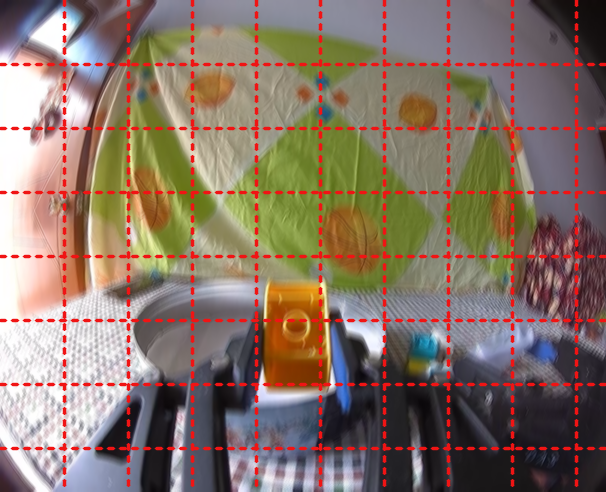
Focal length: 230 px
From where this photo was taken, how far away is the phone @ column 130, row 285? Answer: I'd estimate 43.2 cm.
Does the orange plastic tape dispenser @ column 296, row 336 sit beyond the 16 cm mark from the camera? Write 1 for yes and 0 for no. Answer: 0
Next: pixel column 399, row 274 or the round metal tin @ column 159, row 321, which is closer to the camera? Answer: Pretty sure it's the round metal tin @ column 159, row 321.
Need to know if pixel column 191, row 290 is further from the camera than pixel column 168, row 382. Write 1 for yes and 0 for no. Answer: 1
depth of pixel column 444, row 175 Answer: That's 51.4 cm.
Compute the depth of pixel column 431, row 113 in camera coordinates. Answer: Around 48.4 cm.
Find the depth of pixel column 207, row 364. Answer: The camera is 7.4 cm from pixel column 207, row 364.
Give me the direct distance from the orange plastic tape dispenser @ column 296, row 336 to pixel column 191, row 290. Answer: Close to 24.9 cm.
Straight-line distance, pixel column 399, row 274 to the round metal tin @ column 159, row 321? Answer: About 54.3 cm.
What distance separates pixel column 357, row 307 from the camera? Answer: Approximately 29.5 cm.
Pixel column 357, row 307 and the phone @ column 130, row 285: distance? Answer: Looks like 48.4 cm.
